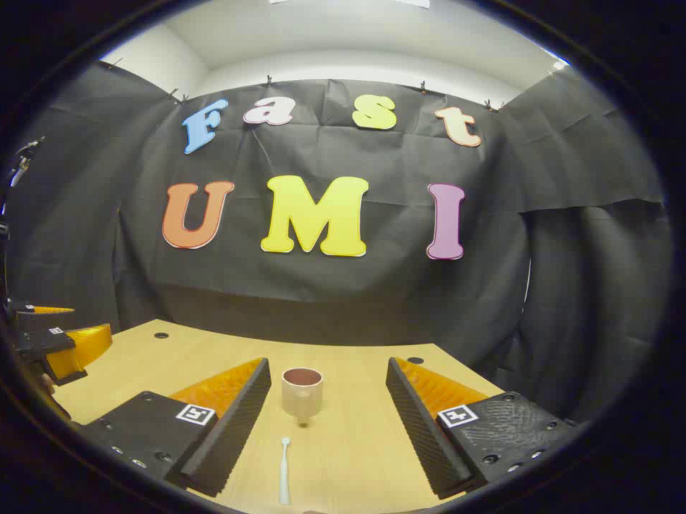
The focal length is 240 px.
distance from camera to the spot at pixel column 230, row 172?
About 78.1 centimeters.

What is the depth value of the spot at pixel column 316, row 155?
Around 80.3 centimeters.

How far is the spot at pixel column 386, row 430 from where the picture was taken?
30.6 centimeters.

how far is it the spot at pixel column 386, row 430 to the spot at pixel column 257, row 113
About 132.4 centimeters apart.

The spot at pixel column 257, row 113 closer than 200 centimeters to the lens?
Yes.

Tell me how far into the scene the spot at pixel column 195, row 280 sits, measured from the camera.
The spot at pixel column 195, row 280 sits about 70.1 centimeters away.

